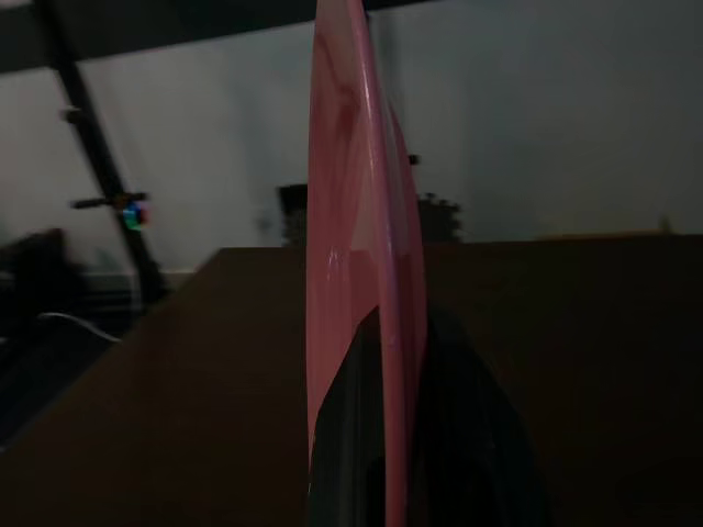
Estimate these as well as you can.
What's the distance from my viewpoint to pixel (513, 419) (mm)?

It's roughly 70 millimeters from the lens.

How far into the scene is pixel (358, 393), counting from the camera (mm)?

I'd say 71 millimeters.

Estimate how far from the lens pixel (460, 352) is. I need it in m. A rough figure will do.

The camera is 0.08 meters from pixel (460, 352).

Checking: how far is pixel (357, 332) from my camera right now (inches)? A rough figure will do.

Somewhere near 3 inches.

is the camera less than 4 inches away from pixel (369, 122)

Yep.

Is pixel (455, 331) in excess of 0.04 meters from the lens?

Yep.

